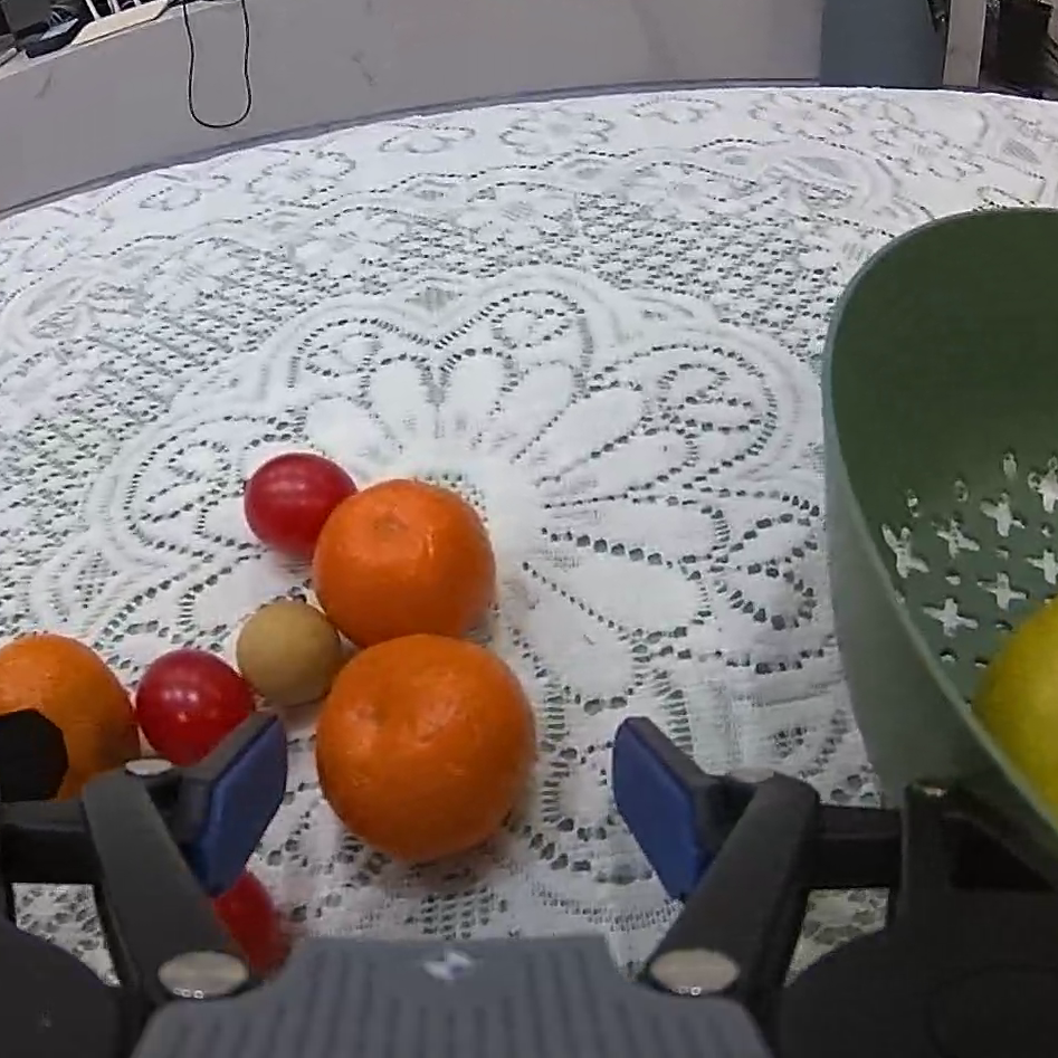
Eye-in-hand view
1. If you swept your eyes down from the top edge of the picture, which of the orange located at 422,732 or the red fruit located at 293,491 would you come to first?
a. the orange
b. the red fruit
b
2. Suppose the picture is drawn on a screen starting at its bottom row. Which shows up first, the red fruit located at 293,491 or the orange located at 422,732?
a. the orange
b. the red fruit
a
3. If this photo were printed and then turned round through a full circle, which side would the green bowl located at 1044,389 be on, left or right?
a. right
b. left
a
